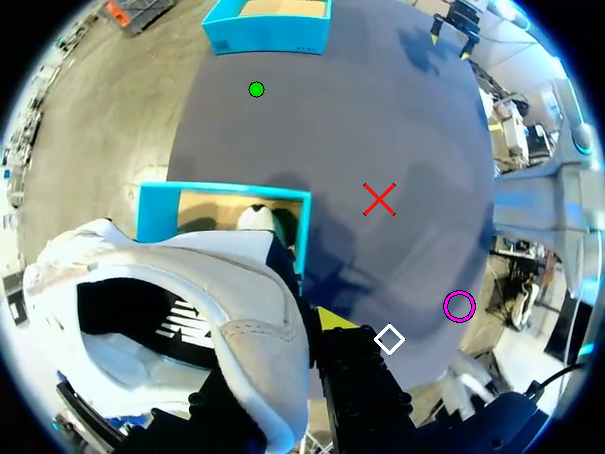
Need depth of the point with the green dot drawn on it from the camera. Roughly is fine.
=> 0.38 m
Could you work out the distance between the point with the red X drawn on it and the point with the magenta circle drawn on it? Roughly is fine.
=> 0.47 m
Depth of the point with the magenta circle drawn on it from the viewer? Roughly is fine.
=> 0.46 m
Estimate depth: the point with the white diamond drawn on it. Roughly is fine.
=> 0.46 m
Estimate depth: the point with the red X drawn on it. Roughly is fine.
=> 0.42 m
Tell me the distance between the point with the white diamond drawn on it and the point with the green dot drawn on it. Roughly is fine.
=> 0.73 m
